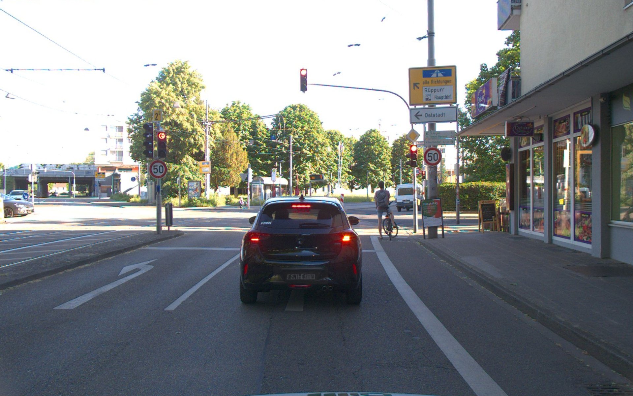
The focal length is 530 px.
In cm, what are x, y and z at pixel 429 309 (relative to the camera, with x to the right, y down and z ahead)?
(144, 146, 710)

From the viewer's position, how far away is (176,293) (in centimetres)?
806

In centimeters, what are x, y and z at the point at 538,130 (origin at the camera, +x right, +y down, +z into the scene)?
(611, -174, 1502)

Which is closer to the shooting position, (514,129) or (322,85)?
(514,129)

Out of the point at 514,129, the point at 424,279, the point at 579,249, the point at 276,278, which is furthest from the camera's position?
the point at 514,129

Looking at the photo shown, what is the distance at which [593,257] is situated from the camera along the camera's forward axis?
1064 centimetres

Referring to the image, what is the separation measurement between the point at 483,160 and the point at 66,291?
1461 inches

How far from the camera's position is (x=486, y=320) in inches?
258

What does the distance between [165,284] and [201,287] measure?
0.62 meters

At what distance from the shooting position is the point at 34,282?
8.75m

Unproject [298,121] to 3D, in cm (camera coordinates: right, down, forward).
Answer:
(-330, -982, 7469)

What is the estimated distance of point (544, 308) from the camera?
6745mm

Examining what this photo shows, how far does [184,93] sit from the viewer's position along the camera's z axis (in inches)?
2276

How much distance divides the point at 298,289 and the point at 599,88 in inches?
273

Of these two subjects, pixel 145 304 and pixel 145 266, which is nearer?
pixel 145 304

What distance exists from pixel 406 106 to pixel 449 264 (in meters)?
7.53

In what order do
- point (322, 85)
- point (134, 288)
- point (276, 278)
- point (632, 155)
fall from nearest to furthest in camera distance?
point (276, 278) < point (134, 288) < point (632, 155) < point (322, 85)

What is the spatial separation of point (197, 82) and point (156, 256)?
49251mm

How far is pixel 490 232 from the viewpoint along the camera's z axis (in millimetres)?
17837

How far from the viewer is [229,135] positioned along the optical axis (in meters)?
64.4

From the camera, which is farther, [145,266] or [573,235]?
[573,235]

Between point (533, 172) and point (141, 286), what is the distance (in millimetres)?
11421

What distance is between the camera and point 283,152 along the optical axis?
75863mm
